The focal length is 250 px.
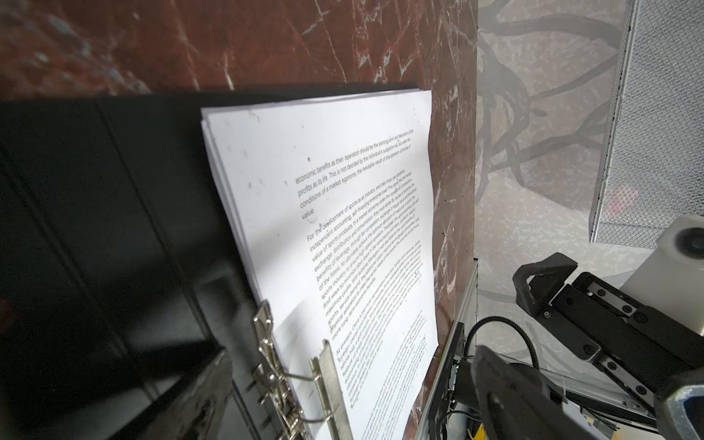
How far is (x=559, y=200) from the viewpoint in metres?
0.53

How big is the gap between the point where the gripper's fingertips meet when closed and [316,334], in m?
0.05

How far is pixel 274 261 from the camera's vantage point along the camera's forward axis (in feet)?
0.36

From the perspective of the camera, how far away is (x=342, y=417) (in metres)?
0.16

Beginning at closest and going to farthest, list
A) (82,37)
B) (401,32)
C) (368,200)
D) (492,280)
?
(82,37), (368,200), (401,32), (492,280)

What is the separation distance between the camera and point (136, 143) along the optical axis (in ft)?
0.23

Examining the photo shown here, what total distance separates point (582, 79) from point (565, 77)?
26 millimetres

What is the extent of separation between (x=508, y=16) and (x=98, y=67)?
24.99 inches

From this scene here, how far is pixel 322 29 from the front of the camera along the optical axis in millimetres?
129

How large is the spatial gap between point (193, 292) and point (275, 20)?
4.25 inches

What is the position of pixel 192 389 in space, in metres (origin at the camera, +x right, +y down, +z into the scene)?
(-0.047, 0.047, 0.073)

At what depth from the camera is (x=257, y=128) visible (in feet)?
0.32

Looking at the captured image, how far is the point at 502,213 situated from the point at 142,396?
0.67 m

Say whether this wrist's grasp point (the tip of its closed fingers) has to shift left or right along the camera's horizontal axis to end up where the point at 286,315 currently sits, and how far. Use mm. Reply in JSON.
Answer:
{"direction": "left", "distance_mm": 30}

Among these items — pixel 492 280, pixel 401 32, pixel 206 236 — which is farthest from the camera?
pixel 492 280

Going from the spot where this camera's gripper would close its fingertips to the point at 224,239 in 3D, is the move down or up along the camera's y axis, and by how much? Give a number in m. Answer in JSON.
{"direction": "up", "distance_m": 0.044}

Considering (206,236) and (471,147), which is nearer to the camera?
(206,236)

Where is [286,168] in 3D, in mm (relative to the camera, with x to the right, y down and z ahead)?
(-29, -21, 112)

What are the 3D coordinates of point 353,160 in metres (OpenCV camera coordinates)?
(0.002, -0.034, 0.155)

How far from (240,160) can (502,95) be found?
1.958 ft

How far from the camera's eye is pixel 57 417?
0.201 ft

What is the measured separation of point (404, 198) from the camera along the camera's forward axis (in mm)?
223

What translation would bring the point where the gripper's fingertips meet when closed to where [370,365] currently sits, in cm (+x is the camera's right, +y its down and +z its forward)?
(1.7, 5.6, 9.9)

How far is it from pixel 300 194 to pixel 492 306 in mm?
745

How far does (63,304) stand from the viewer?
2.39 inches

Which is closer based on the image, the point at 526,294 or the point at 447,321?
the point at 526,294

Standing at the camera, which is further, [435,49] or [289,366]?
[435,49]
